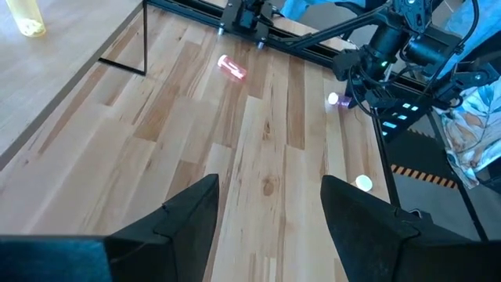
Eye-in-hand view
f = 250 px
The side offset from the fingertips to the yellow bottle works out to 241 mm to the left.
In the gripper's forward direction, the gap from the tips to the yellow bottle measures 188 mm.
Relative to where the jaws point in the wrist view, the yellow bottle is 93 mm up.
